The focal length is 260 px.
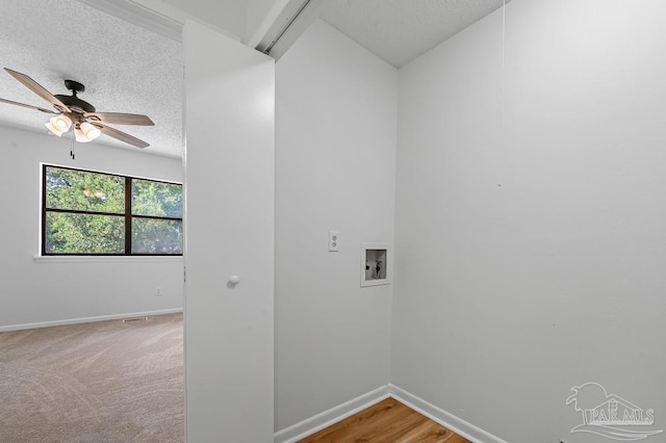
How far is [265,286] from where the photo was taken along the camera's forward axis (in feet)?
4.23

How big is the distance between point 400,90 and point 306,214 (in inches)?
51.9

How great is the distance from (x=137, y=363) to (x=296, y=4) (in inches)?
129

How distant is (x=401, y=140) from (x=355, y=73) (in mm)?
600

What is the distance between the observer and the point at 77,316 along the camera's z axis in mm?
3787

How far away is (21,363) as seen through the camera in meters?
2.53

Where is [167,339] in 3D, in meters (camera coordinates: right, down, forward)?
(-2.07, 1.47, 3.28)

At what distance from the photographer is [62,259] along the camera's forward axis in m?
3.73

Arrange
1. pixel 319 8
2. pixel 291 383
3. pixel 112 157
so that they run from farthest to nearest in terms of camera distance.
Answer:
pixel 112 157, pixel 291 383, pixel 319 8

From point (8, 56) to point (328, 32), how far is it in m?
2.63

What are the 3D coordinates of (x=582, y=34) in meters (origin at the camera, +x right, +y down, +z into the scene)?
(1.20, -0.90, 1.27)

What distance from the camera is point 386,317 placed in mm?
2041

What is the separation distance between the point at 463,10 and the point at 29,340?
5.33 metres

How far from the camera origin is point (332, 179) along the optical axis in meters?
1.74

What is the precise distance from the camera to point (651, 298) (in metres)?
1.08

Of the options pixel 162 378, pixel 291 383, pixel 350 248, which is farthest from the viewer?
pixel 162 378

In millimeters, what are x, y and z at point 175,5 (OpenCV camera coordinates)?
(-693, -949, 1159)

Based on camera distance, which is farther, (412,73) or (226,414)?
(412,73)

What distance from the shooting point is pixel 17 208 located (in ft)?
11.5

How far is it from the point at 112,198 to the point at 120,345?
2.39 metres

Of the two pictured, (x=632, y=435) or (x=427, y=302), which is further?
(x=427, y=302)

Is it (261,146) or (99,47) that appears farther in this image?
(99,47)

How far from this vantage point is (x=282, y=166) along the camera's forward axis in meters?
1.53
